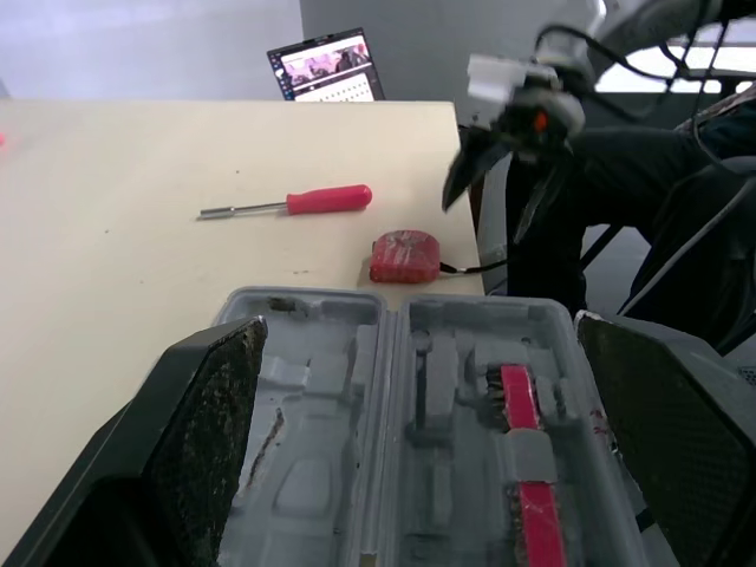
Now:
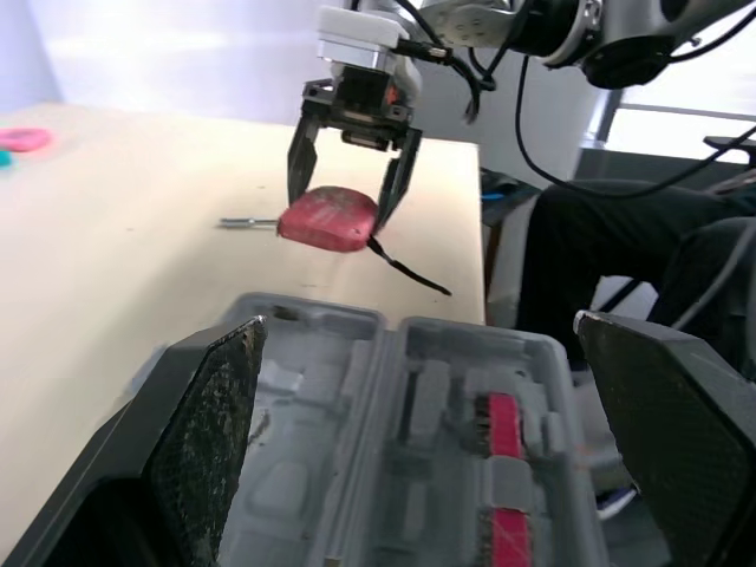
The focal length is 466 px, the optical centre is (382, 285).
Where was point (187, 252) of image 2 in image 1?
[169, 249]
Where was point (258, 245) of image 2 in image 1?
[242, 234]
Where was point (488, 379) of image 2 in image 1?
[496, 350]
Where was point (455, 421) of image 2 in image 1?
[469, 397]
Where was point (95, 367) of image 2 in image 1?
[93, 383]
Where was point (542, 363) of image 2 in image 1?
[548, 327]
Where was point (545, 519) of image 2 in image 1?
[569, 486]
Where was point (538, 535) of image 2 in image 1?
[564, 503]
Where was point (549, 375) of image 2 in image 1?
[557, 340]
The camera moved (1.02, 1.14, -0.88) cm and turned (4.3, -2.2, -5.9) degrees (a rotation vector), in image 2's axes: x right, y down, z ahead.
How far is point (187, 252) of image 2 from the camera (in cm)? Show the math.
Match in image 1: (169, 249)
Lens distortion: small
With the camera's turn undone = (169, 249) rotated by (-4.3, 2.2, 5.9) degrees = (194, 264)
Shift in y = 264 - 252 = 12 px
Pixels from centre = 264 - 285 = -21 px
Depth = (focal length · move down - pixels from centre · move ahead) / shift = (466 · 1.14 - (-21) · (-0.88)) / 12 = (531.24 - 18.48) / 12 = 512.76 / 12 = 42.7 cm
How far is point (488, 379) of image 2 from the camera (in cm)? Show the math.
Match in image 1: (496, 350)
Lens distortion: small
With the camera's turn undone = (496, 350) rotated by (-4.3, 2.2, 5.9) degrees = (508, 400)
Shift in y = 400 - 379 = 21 px
Pixels from centre = 400 - 285 = 115 px
Depth = (focal length · move down - pixels from centre · move ahead) / shift = (466 · 1.14 - 115 · (-0.88)) / 21 = (531.24 - (-101.2)) / 21 = 632.44 / 21 = 30.1 cm
